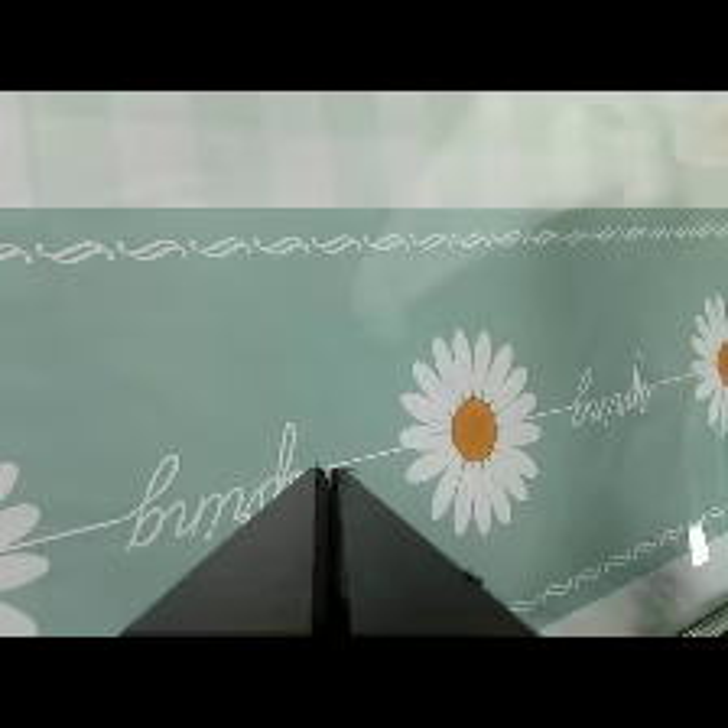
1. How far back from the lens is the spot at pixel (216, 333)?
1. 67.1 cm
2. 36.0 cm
2.
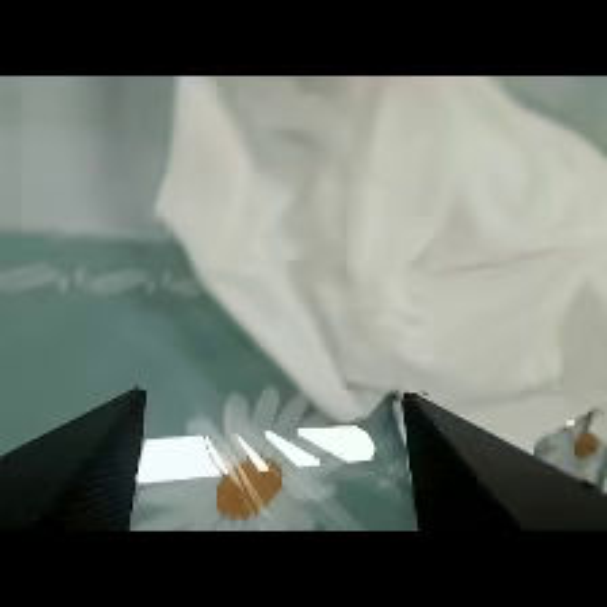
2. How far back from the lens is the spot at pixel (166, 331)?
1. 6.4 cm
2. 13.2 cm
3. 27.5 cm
3.
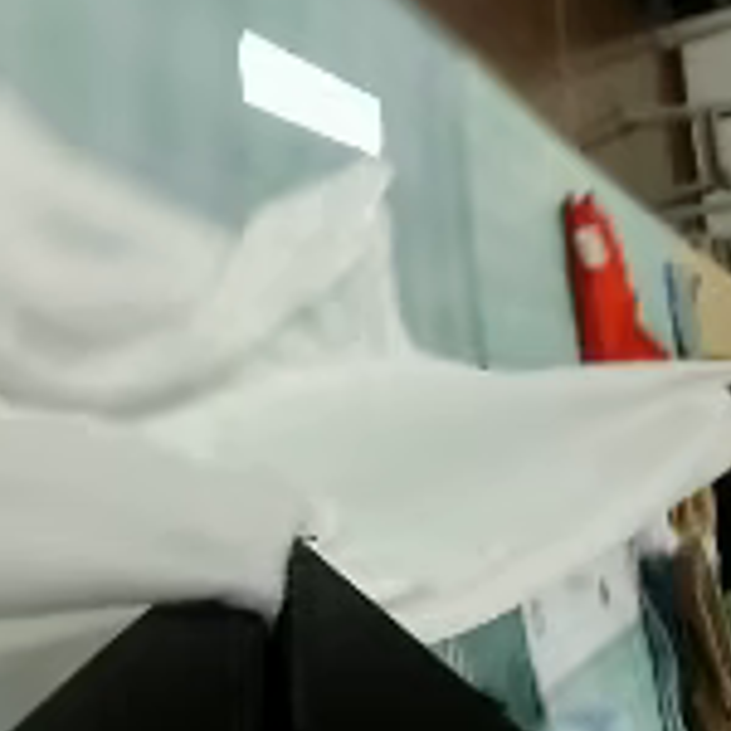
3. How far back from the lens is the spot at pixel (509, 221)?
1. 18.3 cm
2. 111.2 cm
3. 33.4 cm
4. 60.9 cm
2.
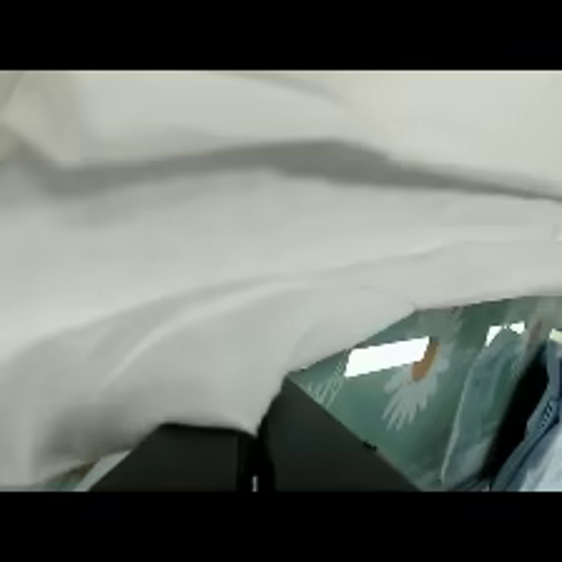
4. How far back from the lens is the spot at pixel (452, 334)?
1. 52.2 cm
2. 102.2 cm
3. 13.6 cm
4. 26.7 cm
1.
